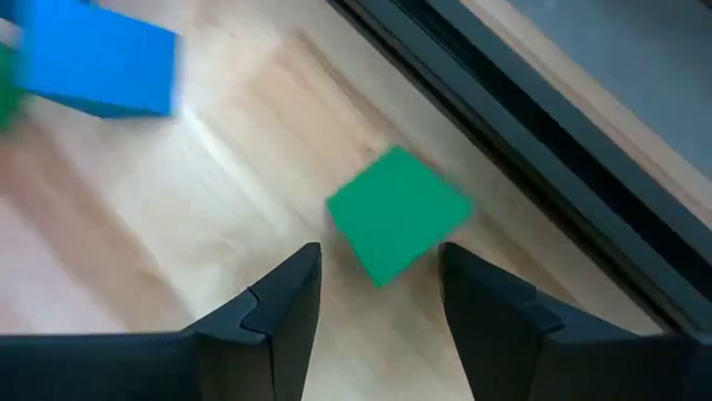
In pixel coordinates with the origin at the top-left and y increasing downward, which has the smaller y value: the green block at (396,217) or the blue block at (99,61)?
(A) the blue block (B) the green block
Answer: (A) the blue block
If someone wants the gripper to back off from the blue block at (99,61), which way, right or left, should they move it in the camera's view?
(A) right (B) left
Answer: (A) right
